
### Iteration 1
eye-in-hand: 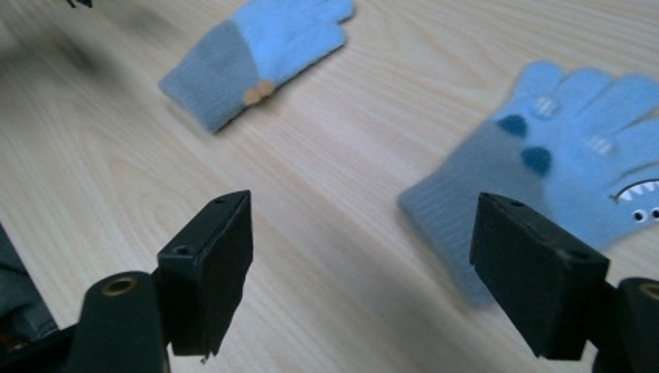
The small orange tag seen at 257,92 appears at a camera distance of 7.6 inches.
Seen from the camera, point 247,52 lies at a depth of 8.3 inches.
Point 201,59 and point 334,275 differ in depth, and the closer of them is point 334,275.
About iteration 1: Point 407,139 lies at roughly 6.9 inches from the camera.

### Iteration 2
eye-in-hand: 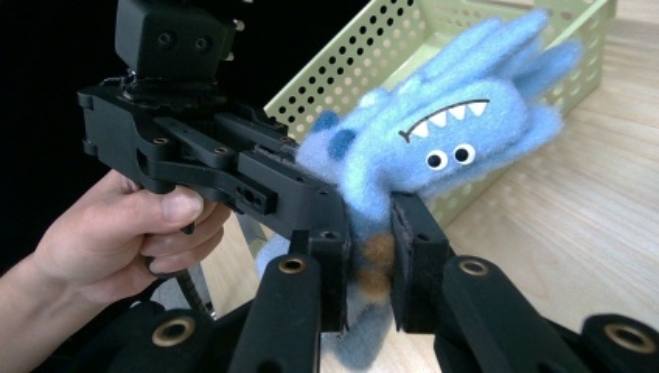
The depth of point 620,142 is 9.0 inches.
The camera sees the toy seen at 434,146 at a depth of 3.4 inches.
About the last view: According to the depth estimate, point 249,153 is 5.3 inches from the camera.
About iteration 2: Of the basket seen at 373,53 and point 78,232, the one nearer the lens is point 78,232.
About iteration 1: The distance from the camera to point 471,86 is 7.2 inches.
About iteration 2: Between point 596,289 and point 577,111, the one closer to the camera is point 596,289.
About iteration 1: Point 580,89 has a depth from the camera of 6.4 inches.
